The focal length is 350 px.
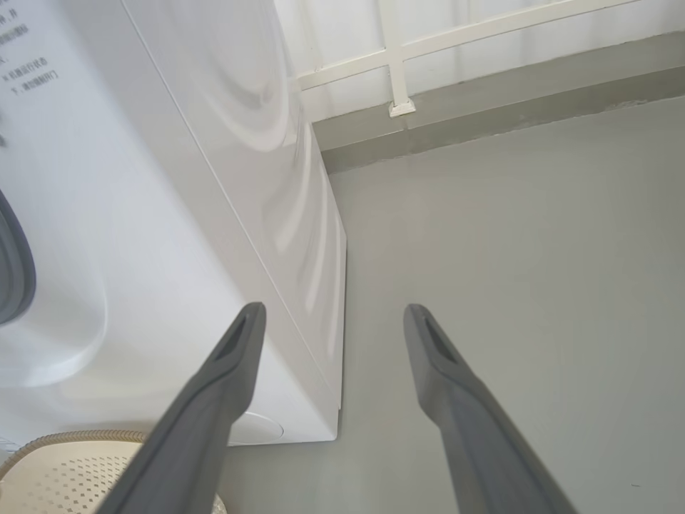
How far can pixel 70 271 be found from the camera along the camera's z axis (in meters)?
0.273

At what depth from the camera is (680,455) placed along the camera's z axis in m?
0.355

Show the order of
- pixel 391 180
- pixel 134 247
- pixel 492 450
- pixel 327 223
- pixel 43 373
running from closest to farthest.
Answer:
pixel 492 450 → pixel 134 247 → pixel 43 373 → pixel 327 223 → pixel 391 180

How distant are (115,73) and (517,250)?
645mm

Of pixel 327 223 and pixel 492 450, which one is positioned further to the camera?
pixel 327 223

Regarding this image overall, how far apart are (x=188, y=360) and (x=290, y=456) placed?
0.236 meters

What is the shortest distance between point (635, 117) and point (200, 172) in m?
1.081

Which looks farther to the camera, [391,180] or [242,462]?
[391,180]

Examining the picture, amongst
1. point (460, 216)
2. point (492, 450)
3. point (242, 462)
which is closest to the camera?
point (492, 450)

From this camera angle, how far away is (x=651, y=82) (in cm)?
89.6

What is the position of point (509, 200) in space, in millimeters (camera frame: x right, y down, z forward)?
(352, -118, 769)

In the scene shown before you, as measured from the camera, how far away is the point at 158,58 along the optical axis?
0.212 meters

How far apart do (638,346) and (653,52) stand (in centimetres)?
93.2

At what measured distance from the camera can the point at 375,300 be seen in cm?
64.3

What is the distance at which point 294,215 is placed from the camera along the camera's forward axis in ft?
1.426

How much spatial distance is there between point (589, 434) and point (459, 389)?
446 millimetres

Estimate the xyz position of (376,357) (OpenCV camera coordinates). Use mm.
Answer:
(52, 160, 550)

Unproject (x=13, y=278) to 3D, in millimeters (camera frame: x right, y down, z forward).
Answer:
(-286, 18, 280)

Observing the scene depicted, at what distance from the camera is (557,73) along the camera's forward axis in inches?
39.44

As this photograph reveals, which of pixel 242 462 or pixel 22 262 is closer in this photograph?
pixel 22 262

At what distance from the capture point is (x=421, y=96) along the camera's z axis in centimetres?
115.2

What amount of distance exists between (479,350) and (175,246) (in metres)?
0.446

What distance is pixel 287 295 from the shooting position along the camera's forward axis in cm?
35.5
